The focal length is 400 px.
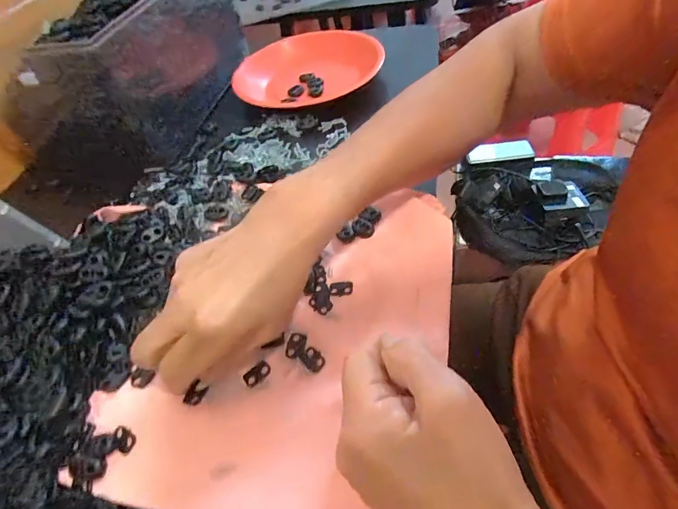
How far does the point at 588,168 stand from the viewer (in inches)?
27.79

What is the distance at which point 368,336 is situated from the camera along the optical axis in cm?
27.7

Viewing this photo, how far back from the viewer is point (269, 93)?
52.0cm

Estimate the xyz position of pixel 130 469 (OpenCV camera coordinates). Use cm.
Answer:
(-12.4, 12.9, 25.7)

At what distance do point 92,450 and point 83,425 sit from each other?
0.74 inches

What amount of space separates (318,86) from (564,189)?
1.435 feet

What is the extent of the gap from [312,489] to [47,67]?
0.462 m

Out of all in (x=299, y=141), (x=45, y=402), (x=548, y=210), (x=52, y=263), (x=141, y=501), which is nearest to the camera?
(x=141, y=501)

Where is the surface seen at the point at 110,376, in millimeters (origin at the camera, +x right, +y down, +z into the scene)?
(-157, 84, 294)

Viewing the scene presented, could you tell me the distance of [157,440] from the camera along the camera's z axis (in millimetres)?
266

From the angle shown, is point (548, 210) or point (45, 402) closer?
point (45, 402)

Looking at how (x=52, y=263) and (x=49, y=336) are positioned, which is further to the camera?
(x=52, y=263)

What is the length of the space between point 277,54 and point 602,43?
15.98 inches

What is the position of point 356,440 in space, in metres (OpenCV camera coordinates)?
(0.008, 0.080, 0.177)

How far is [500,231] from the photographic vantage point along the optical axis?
2.151 feet

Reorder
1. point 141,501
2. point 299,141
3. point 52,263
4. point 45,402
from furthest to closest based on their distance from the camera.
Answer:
point 299,141 → point 52,263 → point 45,402 → point 141,501

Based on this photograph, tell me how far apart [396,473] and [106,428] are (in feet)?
0.660

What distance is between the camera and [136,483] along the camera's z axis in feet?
0.823

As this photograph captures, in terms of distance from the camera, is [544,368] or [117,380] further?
[544,368]

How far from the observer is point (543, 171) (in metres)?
0.737

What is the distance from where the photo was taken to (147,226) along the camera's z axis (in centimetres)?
36.9

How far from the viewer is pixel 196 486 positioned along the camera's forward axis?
0.244 meters

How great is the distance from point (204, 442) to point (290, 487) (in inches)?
2.48
